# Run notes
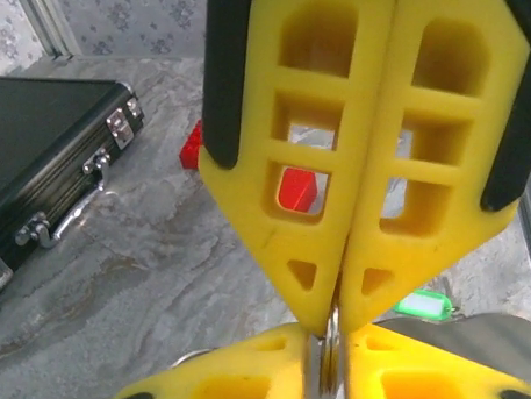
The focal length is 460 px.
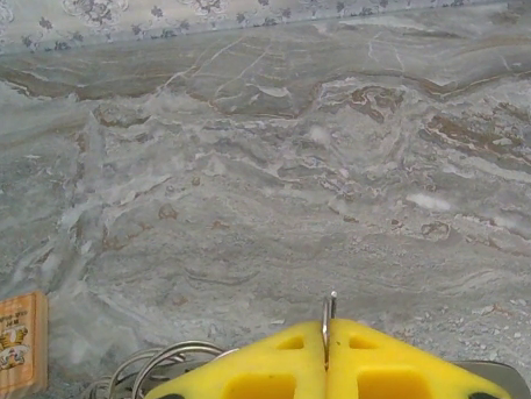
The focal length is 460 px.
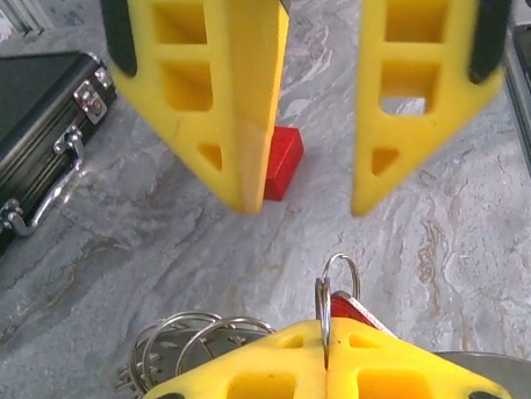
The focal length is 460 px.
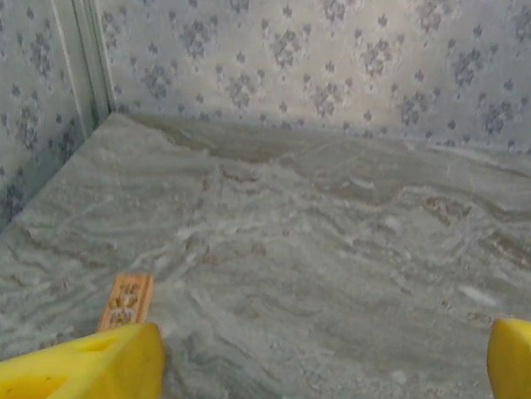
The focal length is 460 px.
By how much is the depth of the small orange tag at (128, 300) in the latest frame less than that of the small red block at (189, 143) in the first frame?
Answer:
5.8 inches
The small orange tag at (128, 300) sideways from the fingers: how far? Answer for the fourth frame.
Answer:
5.9 inches left
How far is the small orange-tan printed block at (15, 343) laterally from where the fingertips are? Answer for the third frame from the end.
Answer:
7.3 inches left
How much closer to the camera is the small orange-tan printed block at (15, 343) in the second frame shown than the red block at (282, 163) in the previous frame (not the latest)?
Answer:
4.1 inches
